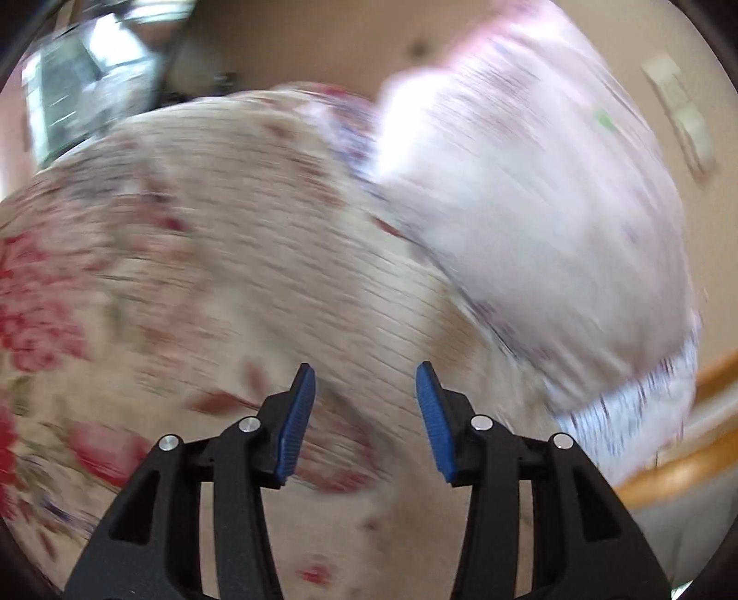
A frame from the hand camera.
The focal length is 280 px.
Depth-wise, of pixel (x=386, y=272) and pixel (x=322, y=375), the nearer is pixel (x=322, y=375).
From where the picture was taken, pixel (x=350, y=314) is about 0.193 m away.
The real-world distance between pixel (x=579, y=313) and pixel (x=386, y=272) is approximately 0.225 m.
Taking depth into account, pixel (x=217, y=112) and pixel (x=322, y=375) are 0.224 m apart.
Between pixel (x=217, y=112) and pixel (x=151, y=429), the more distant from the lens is pixel (x=217, y=112).
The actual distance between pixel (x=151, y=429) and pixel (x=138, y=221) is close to 0.110 m.
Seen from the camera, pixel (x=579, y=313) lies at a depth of 0.252 m.
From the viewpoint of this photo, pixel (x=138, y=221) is 0.116 m away.
